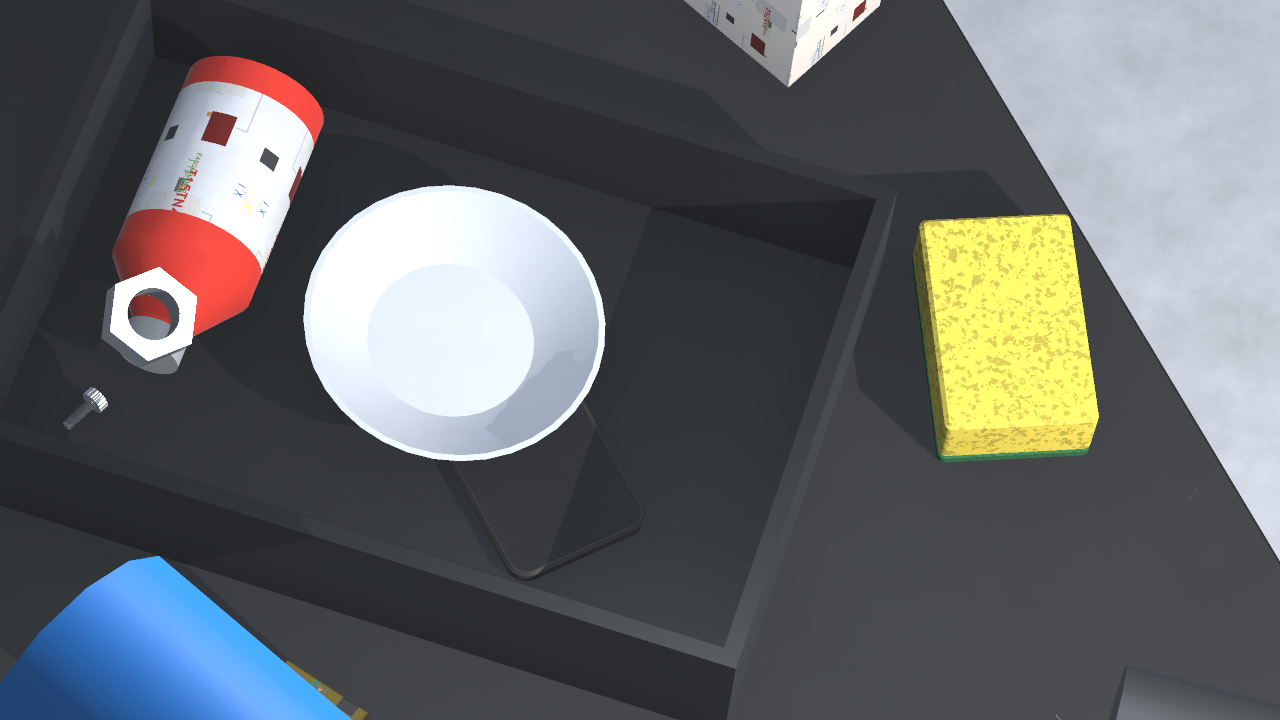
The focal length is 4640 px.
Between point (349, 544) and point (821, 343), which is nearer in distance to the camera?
point (349, 544)

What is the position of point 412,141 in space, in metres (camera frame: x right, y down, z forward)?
(-0.111, -0.107, 2.265)

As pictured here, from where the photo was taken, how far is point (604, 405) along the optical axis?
220.4 cm

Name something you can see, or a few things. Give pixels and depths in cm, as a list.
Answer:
- bottle [217, 191]: 216.8 cm
- plate [454, 323]: 220.1 cm

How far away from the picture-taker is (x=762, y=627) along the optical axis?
2159 millimetres

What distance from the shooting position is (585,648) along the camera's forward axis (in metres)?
2.10

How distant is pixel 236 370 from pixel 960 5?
1184mm

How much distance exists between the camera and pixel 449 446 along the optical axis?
2.16 metres

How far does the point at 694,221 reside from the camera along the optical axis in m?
2.25

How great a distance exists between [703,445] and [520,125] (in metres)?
0.18

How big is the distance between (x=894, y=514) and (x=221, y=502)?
0.32m

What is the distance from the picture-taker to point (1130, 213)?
3209 mm

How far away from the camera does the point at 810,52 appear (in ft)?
7.49

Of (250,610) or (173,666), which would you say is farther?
(250,610)

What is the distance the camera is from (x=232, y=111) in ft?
7.18

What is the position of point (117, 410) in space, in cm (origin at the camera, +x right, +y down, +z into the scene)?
(-24.7, 2.4, 218.9)

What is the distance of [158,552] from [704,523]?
0.26 meters

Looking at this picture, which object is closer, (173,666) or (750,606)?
(173,666)
